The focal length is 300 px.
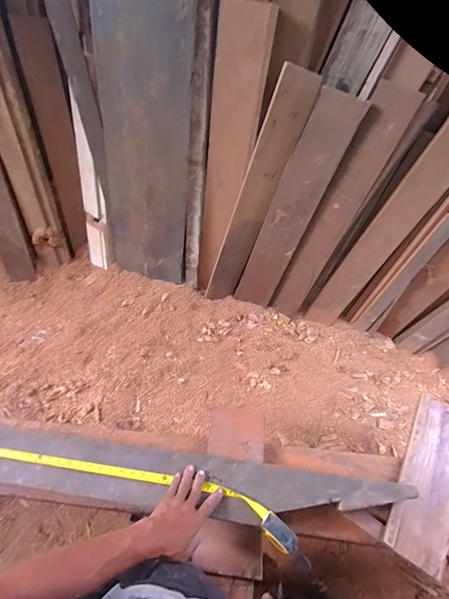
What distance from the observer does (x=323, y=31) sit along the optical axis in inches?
28.84

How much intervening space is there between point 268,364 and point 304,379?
13.4 cm

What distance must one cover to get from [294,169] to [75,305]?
3.203ft

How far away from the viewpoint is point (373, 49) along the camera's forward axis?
0.766 m

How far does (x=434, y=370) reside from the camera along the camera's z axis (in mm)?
1171

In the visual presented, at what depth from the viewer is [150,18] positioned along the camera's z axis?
0.718m

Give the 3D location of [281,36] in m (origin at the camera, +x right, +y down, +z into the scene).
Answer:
(0.138, -0.635, 0.721)

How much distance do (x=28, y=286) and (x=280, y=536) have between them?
1.358m

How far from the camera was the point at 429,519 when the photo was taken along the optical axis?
646 mm

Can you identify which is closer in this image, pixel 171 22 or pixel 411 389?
pixel 171 22

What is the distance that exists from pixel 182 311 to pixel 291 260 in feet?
1.508

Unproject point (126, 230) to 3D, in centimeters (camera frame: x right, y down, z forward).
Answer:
(-37.0, -25.8, 112.5)

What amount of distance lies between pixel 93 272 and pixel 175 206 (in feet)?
1.749

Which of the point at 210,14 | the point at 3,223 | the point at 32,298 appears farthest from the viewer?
the point at 32,298

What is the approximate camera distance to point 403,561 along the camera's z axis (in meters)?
1.028

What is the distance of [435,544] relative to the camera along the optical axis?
2.040ft

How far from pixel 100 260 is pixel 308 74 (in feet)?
3.241

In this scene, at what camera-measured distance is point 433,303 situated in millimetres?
1090

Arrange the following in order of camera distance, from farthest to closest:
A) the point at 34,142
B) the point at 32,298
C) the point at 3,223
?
the point at 32,298, the point at 3,223, the point at 34,142

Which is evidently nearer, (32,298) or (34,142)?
(34,142)

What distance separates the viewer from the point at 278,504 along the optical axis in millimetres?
631

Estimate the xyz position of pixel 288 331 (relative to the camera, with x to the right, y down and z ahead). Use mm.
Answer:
(247, 123, 1148)

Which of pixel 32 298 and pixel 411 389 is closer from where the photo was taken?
pixel 411 389
